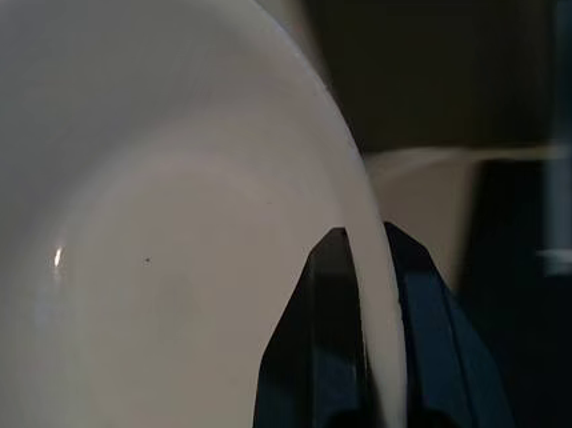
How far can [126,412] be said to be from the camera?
0.447ft

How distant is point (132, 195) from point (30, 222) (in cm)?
3.2

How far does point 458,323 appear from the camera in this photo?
0.074 m

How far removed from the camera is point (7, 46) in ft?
0.380

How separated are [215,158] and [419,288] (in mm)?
59

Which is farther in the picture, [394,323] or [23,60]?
[23,60]

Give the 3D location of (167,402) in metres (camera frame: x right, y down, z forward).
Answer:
(-0.027, 0.043, 0.129)

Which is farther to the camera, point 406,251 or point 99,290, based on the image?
point 99,290

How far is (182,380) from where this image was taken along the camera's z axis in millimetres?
127

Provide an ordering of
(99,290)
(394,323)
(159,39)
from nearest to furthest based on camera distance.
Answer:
(394,323), (159,39), (99,290)

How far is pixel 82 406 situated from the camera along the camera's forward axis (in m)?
0.142

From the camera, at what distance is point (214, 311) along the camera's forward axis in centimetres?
12.1

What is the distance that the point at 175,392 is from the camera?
12.8 centimetres

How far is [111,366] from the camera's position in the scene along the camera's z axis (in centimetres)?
13.9

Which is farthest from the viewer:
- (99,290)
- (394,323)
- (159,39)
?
(99,290)

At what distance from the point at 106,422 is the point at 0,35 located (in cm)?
9.4

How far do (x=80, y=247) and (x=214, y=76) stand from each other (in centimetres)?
6.6

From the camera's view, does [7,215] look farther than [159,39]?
Yes

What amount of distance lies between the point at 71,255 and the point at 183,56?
69mm

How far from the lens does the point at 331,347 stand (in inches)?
2.73

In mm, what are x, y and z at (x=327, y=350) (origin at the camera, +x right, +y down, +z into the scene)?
(5, 17, 69)

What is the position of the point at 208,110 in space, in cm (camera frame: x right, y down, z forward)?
(-1.6, -2.2, 11.3)

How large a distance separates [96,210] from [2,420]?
5.7 cm
